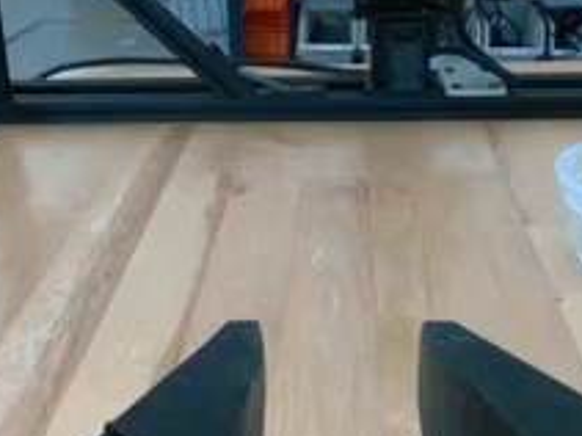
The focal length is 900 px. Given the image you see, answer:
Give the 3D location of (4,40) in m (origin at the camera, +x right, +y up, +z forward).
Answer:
(-0.249, 0.154, 0.756)

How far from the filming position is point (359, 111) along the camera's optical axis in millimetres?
747

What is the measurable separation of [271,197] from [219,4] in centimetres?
219.7

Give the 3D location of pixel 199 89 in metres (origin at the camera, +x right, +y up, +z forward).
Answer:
(-0.082, 0.114, 0.784)

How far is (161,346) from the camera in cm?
43.7

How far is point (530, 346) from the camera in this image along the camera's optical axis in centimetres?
43.0

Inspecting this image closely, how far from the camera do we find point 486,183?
0.622 meters

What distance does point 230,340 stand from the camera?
0.326 feet

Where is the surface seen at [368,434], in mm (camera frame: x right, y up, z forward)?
(32, -90, 373)

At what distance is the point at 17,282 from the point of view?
500 millimetres

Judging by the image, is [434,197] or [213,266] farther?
[434,197]

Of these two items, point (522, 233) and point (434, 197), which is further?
point (434, 197)

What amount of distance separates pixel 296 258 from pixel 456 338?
42.1 centimetres

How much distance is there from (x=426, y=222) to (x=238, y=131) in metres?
0.231

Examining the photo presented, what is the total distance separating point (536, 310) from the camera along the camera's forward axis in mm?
460

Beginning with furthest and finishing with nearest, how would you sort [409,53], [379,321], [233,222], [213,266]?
[409,53] → [233,222] → [213,266] → [379,321]

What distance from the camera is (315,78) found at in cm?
80.8

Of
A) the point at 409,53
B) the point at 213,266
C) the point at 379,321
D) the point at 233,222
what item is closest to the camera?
the point at 379,321

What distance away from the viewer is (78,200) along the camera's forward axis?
61.0 centimetres

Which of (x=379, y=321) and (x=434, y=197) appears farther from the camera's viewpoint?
(x=434, y=197)

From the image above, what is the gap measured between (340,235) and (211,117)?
252mm

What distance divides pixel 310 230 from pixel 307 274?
2.34 inches

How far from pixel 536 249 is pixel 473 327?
0.101m
